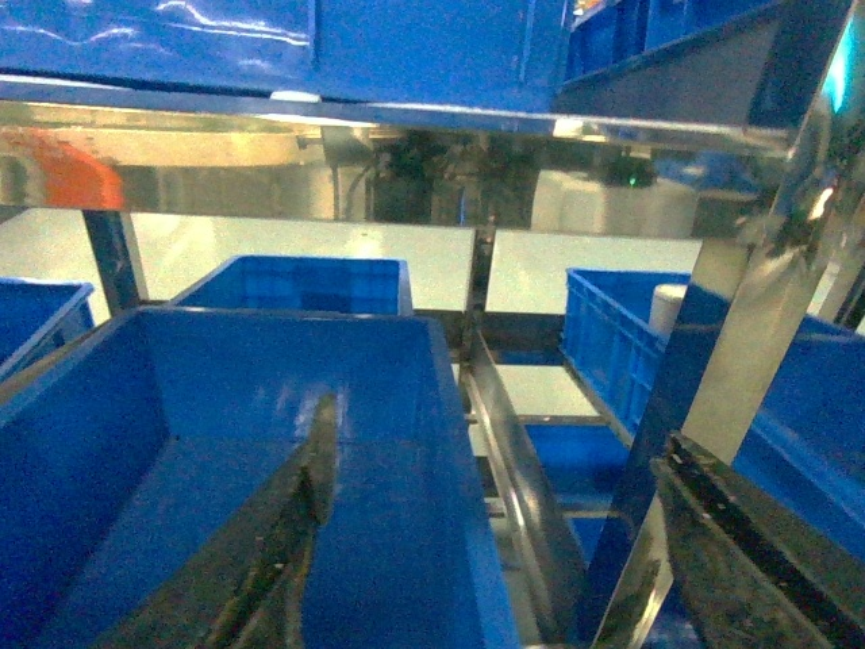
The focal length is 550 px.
[INFO] jaw tip to the large blue bin located at <827, 476> distance (m): 0.429
